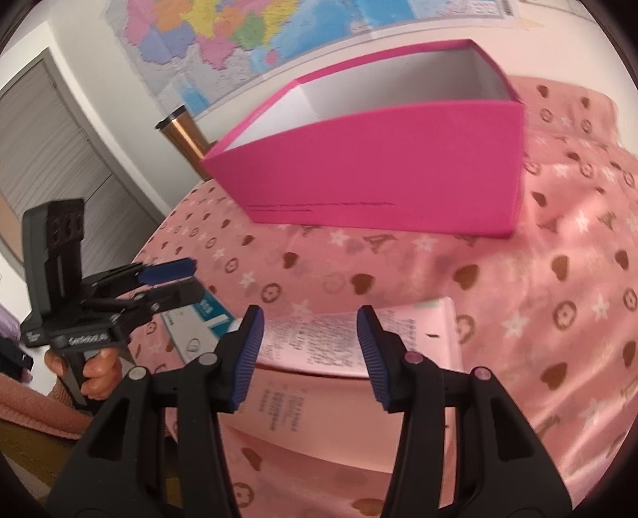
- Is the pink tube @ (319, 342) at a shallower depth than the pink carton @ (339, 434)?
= no
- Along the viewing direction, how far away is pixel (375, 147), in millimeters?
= 139
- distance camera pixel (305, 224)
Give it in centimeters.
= 25.8
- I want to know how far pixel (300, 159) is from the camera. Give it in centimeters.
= 17.7
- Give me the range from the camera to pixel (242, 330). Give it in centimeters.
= 9.4
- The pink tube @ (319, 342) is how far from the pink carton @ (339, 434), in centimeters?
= 5.5
